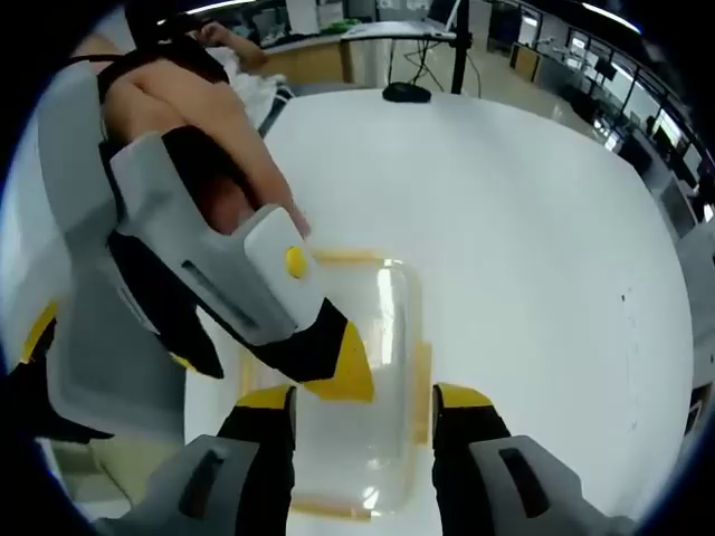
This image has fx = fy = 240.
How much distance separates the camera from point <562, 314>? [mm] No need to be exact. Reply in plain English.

Relative to the camera, point <562, 314> sits at a depth of 193 mm.

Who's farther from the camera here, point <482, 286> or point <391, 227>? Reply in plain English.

Seen from the camera, of point <482, 286> and point <391, 227> the further one is point <391, 227>.

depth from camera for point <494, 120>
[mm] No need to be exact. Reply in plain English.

Measured from the camera, point <494, 120> is 352 mm away.

